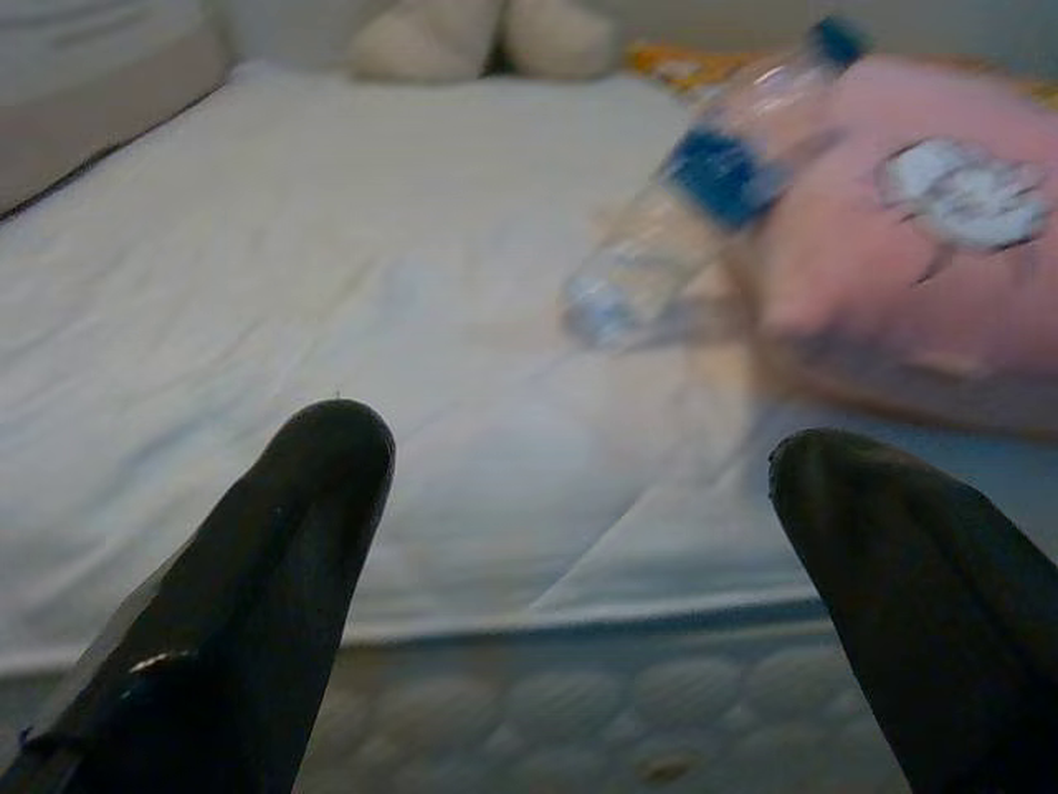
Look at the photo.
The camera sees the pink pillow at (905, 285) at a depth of 291 millimetres.
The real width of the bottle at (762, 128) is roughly 58 millimetres.
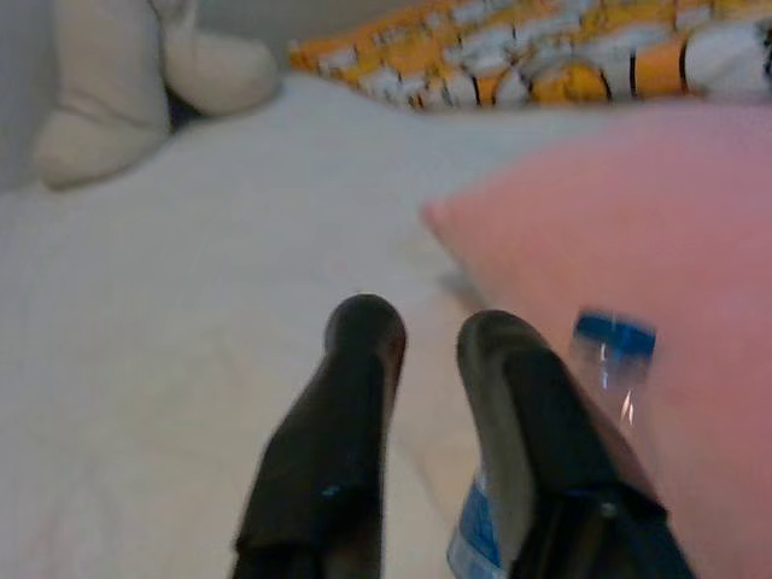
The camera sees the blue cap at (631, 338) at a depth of 177 millimetres.
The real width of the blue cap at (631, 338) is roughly 11 millimetres.
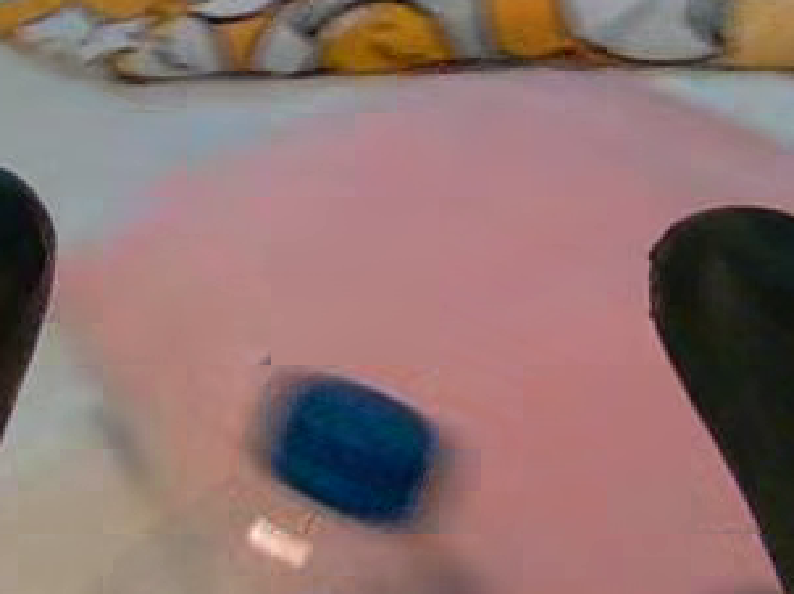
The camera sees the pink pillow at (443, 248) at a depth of 268 millimetres.
